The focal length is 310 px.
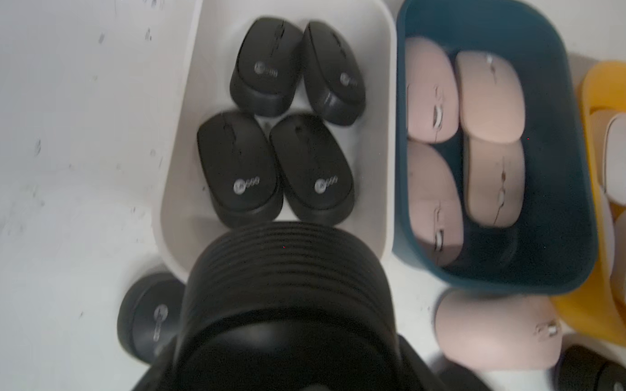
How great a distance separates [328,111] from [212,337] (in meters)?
0.22

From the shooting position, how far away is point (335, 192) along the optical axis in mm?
252

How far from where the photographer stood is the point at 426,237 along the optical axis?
0.866 ft

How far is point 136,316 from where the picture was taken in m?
0.20

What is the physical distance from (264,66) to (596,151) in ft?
1.16

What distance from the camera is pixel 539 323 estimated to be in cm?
27.4

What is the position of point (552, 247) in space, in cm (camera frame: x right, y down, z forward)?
(20.3, 4.0, 28.4)

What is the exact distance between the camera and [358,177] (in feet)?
0.89

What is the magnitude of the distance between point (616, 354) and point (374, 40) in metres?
0.36

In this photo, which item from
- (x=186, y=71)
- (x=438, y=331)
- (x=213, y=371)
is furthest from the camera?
(x=438, y=331)

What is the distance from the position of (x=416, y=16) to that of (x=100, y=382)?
0.39 metres

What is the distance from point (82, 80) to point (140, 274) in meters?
0.17

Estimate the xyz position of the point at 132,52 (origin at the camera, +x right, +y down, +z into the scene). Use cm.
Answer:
(-16.8, -12.4, 26.3)

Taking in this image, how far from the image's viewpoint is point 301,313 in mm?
64

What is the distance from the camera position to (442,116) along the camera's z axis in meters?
0.29

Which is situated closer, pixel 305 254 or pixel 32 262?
pixel 305 254

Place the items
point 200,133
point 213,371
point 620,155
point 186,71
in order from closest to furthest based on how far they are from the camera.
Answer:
point 213,371
point 186,71
point 200,133
point 620,155

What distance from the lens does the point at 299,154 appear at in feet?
0.83

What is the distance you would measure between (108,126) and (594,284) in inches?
16.21

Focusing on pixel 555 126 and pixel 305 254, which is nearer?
pixel 305 254

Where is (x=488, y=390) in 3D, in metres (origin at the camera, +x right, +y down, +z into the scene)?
(0.138, 0.144, 0.268)

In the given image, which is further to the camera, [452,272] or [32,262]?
[452,272]

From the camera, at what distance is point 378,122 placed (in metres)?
0.25
